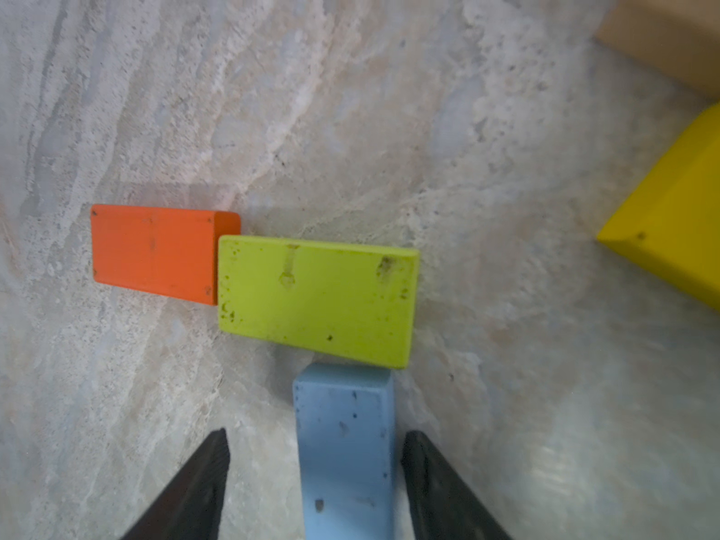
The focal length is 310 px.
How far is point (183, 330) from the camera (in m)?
0.130
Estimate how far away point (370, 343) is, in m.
0.086
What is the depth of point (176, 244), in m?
0.107
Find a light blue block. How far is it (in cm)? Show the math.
Position in the image: (345, 451)
Edge pixels: (298, 458), (395, 453)
Span in pixels = √((395 - 298)² + (458 - 453)²) = 97 px
Real span ≈ 3.1 cm
Distance = focal length · real span / span in pixels = 310 · 3.1 / 97 = 9.9 cm
